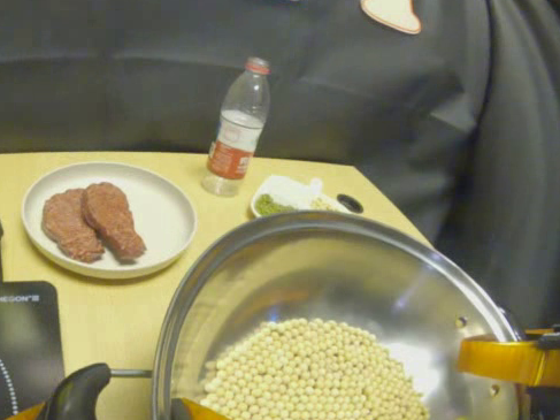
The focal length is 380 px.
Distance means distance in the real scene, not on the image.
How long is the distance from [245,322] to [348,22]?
69.1 centimetres

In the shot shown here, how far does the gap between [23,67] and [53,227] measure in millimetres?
296

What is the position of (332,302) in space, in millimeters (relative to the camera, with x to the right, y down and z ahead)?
(47, 79, 289)

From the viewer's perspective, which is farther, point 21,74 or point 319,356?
point 21,74

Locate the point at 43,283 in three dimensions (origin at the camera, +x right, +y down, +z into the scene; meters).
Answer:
(-0.197, 0.071, 0.258)

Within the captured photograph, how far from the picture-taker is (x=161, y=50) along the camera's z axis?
1.720 ft

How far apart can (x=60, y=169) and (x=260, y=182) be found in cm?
34.5

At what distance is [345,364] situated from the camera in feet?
0.854

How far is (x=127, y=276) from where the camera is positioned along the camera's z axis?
35.2 centimetres

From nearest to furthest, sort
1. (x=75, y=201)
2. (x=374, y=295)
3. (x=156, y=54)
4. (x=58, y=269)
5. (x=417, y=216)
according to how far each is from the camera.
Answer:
1. (x=374, y=295)
2. (x=58, y=269)
3. (x=75, y=201)
4. (x=156, y=54)
5. (x=417, y=216)

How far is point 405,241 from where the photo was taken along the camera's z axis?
0.295m

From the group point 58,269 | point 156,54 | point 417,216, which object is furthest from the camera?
point 417,216

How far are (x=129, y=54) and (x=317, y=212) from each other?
435mm

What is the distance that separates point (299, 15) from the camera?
604mm

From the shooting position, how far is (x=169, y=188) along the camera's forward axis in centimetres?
49.8

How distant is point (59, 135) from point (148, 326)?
0.402 metres

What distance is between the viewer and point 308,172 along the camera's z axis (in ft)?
2.532

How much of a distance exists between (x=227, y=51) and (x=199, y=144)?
8.24 inches

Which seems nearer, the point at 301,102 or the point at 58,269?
the point at 58,269

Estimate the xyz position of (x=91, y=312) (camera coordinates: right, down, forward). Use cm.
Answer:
(-18.0, 11.6, 31.3)

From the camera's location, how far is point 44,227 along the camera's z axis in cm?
36.1

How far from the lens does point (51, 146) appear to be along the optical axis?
20.27 inches

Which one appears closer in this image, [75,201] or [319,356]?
[319,356]
